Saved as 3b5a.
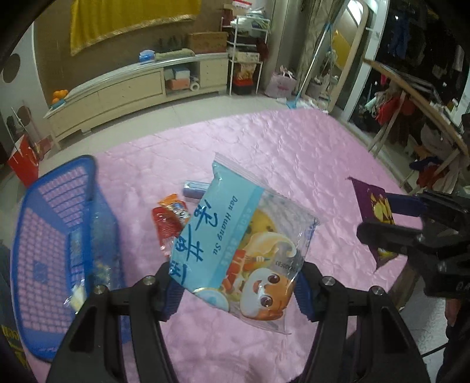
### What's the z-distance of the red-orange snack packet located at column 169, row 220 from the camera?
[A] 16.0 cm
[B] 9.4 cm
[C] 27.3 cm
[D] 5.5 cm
C

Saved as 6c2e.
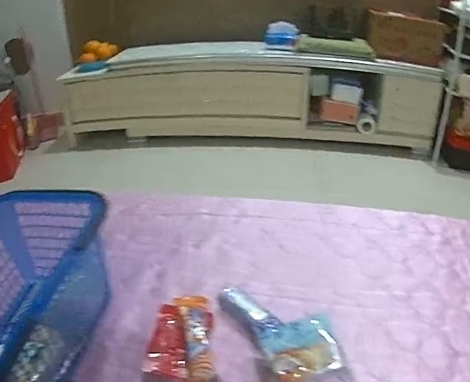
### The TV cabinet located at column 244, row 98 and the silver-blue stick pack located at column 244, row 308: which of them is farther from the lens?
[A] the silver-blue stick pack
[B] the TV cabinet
B

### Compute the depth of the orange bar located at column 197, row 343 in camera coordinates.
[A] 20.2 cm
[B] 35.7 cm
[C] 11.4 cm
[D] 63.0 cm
B

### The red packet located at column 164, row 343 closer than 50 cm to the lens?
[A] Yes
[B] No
A

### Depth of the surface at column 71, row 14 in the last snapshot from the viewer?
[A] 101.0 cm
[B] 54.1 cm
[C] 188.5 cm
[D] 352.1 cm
C

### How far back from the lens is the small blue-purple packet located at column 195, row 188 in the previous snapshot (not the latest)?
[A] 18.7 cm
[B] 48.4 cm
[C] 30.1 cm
C

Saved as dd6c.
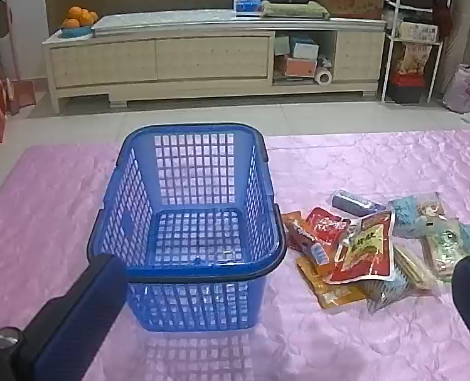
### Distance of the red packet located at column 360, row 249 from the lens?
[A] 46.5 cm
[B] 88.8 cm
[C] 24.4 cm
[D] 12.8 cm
A

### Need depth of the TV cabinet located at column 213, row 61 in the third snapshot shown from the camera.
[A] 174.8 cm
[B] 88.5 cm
A

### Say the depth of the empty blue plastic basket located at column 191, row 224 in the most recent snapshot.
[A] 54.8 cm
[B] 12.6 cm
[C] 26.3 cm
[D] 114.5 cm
A

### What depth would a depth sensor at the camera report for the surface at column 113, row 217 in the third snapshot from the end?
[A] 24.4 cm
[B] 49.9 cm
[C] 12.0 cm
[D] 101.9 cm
A

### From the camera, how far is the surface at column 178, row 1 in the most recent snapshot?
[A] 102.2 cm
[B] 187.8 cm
B

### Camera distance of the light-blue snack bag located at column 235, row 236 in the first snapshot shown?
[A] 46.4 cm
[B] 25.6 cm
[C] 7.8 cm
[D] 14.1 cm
C

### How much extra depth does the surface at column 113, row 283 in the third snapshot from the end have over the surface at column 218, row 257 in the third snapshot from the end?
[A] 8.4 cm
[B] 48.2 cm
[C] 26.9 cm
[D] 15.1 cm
A

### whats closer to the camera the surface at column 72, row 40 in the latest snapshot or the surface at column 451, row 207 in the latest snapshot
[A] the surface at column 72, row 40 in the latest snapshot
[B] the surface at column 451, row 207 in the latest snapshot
B

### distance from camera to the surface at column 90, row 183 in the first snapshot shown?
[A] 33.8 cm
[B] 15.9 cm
B

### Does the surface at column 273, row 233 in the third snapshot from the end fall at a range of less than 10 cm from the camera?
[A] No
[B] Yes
B

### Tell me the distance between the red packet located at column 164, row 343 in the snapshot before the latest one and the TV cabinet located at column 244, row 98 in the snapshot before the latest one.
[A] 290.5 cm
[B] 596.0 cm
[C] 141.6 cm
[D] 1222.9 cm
C

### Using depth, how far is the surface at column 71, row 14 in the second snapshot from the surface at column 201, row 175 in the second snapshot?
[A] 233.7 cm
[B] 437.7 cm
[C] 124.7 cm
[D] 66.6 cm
C

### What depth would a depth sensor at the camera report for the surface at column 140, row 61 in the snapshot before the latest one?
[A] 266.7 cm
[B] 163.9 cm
B

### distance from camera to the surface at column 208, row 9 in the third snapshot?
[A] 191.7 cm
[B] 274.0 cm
A

